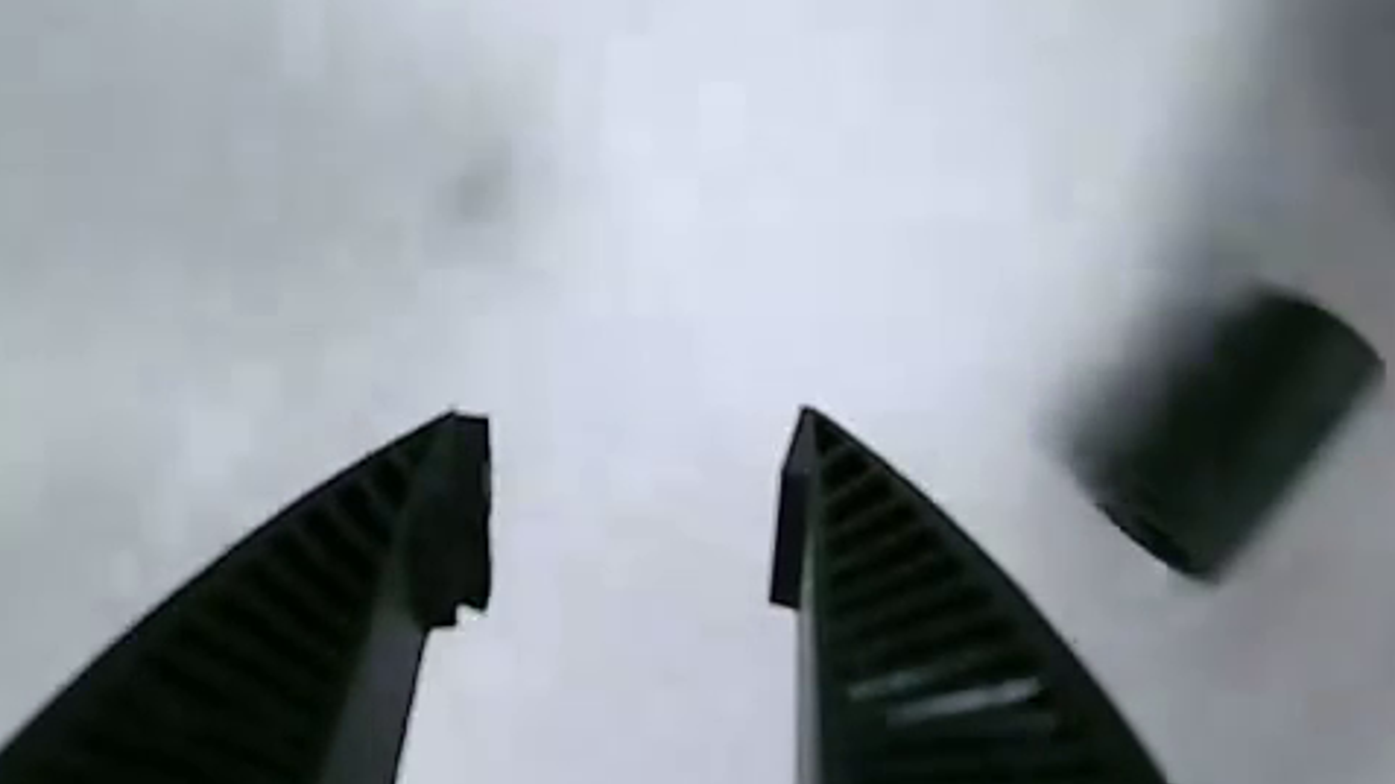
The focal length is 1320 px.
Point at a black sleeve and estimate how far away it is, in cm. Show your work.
Pixel: (1229, 428)
Endpoints: (1132, 538), (1323, 309)
Size in pixels = √((1323 - 1132)² + (538 - 309)²) = 298 px
Physical size ≈ 3.9 cm
Depth = focal length × physical size / size in pixels = 1320 × 3.9 / 298 = 17.3 cm
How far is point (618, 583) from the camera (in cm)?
16.9
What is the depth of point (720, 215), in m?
0.176
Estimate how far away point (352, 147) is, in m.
0.170
